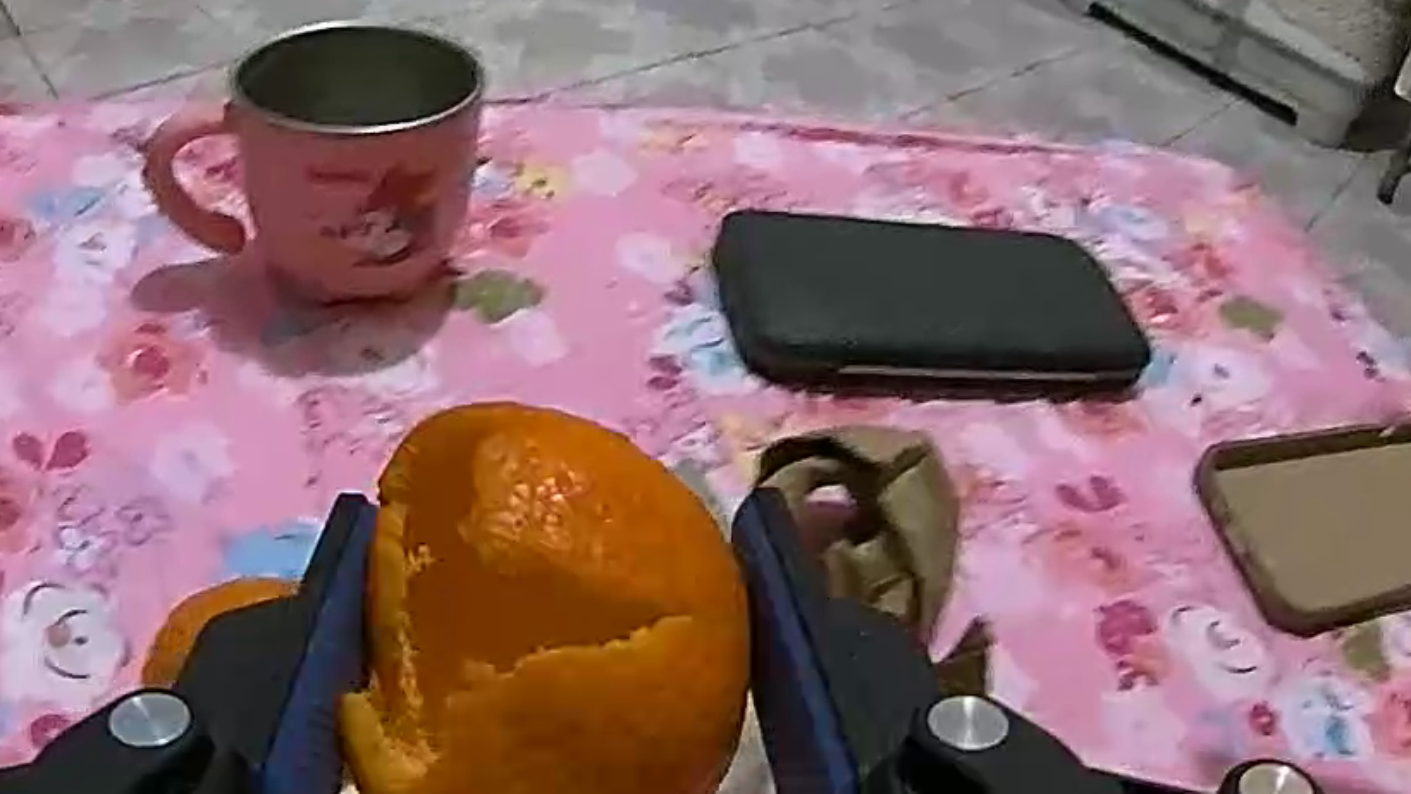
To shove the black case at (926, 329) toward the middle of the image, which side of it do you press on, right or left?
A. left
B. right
B
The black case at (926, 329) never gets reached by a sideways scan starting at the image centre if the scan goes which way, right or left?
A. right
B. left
B
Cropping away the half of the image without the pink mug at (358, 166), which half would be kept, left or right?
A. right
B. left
B
